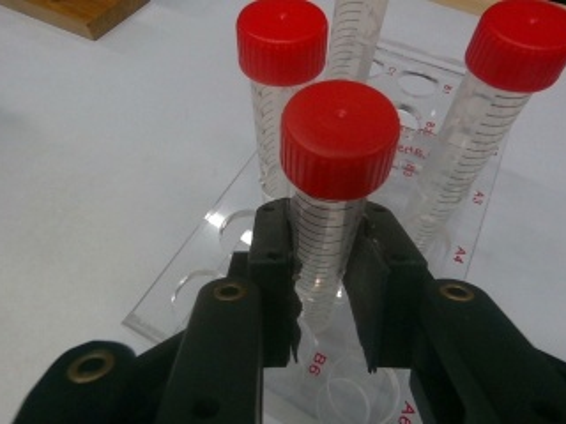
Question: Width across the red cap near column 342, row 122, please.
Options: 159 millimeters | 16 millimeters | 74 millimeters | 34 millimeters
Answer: 16 millimeters

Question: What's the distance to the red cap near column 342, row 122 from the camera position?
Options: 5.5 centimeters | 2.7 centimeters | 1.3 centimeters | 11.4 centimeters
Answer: 5.5 centimeters

